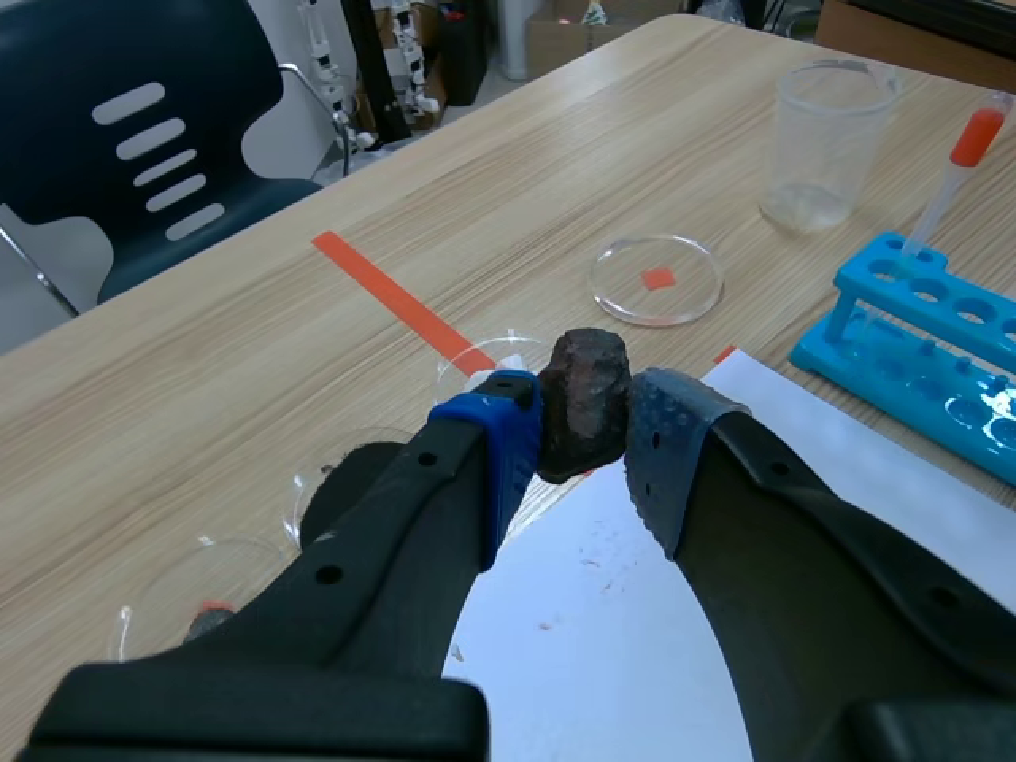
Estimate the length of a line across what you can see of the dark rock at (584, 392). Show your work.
Physical span ≈ 3.6 cm
Opposite edges: (584, 329), (584, 472)
Span in pixels = 472 − 329 = 143 px
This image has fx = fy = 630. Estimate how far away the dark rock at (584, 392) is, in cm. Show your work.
Depth = focal length × physical span ÷ span in pixels = 630 × 3.6 ÷ 143 = 15.9 cm
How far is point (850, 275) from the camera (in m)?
0.319
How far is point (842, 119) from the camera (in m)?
0.386
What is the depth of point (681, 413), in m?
0.124
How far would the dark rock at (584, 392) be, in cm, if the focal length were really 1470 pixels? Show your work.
Depth = focal length × physical span ÷ span in pixels = 1470 × 3.6 ÷ 143 = 37.0 cm
